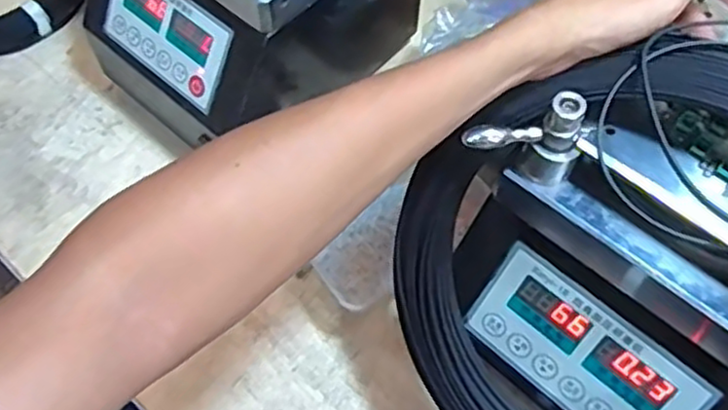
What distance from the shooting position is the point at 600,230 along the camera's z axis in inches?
16.99

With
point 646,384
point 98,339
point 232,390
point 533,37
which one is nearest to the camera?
point 98,339

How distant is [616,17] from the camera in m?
0.386

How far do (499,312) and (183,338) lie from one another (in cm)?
27.5

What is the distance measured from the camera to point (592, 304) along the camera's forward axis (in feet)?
1.556

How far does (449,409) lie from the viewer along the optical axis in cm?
49.7

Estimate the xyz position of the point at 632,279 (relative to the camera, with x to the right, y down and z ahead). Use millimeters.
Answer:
(210, 57, 556)

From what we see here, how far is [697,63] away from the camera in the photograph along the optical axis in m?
0.382

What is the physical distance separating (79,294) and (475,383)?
12.19 inches

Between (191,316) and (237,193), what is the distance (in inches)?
2.21

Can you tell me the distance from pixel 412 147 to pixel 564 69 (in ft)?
0.386

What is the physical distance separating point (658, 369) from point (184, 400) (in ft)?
1.252

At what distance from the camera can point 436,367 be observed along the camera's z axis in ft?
1.634

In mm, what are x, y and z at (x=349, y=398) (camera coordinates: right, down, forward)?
(-13, 166, 617)

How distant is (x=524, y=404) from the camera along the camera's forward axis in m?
0.513

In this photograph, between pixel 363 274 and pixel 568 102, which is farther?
pixel 363 274

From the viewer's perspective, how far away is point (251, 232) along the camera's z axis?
31.3 cm

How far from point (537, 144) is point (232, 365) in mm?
352

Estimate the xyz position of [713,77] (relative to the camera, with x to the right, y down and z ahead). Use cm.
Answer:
(19.1, -7.0, 37.9)

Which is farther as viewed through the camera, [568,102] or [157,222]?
[568,102]

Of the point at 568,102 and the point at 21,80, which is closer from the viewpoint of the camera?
the point at 568,102

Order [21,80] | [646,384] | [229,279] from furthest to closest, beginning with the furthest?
[21,80], [646,384], [229,279]

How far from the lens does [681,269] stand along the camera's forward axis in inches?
16.61
